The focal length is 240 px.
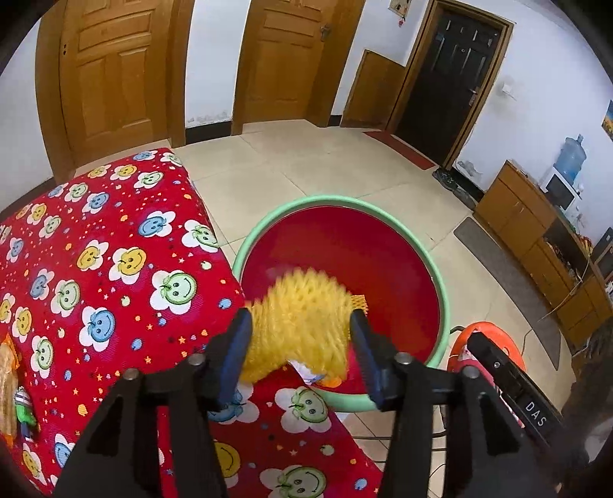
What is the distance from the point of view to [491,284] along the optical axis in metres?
1.11

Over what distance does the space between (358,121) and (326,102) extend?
1.756ft

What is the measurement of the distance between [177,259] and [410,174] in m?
2.00

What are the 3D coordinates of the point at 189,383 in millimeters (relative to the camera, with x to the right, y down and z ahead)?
(-37, 42, 61)

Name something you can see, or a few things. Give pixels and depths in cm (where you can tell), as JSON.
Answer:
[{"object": "table", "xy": [96, 245]}, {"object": "red basin", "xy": [333, 253], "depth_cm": 35.4}]

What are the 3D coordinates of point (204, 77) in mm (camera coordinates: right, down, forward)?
(-616, -1092, 1066)

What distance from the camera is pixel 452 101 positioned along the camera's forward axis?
1.71m

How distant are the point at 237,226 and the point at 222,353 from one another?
3.143ft

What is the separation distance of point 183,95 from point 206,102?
0.586 ft

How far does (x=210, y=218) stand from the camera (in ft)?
3.25

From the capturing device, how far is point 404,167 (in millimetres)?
1832

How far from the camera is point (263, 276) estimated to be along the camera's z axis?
300 mm

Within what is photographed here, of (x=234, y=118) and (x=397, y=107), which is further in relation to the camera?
(x=397, y=107)

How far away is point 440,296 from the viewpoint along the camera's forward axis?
239mm

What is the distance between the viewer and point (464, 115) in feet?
5.47

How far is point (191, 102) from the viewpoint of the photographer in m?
1.15

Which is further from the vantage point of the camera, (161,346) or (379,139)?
(379,139)

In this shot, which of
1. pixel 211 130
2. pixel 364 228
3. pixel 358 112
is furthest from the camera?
pixel 358 112
